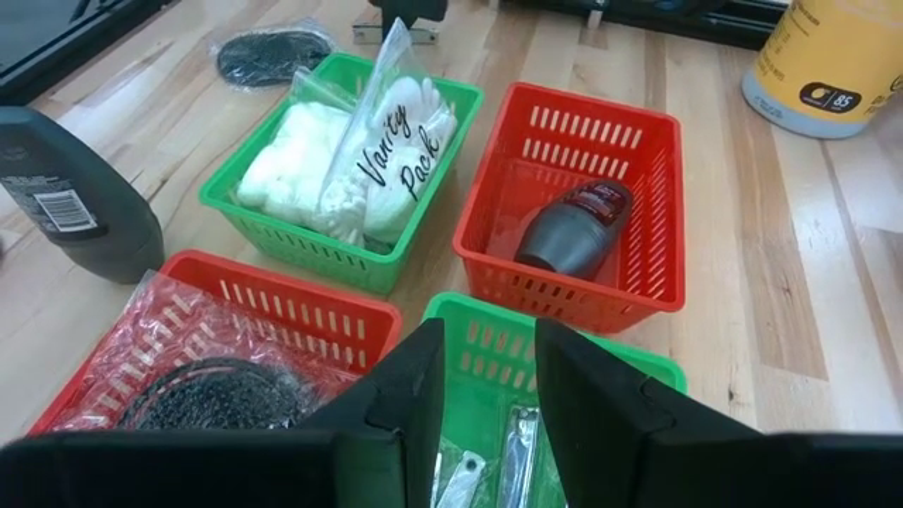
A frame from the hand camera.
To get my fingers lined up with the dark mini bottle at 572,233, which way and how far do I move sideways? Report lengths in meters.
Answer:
right 0.054
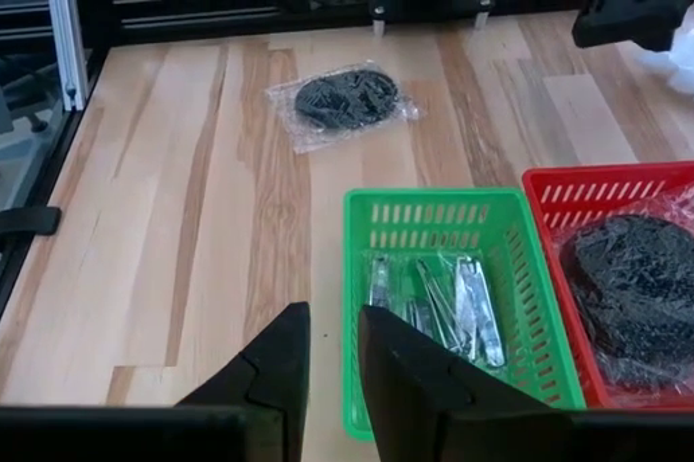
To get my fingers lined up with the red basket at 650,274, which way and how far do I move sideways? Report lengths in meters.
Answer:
right 0.199
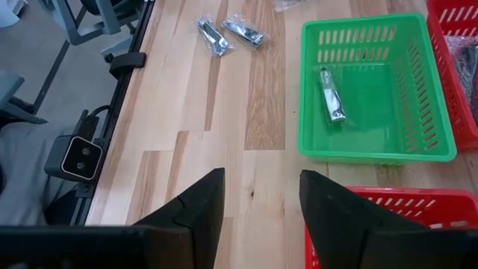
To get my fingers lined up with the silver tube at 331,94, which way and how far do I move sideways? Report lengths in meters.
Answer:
right 0.091
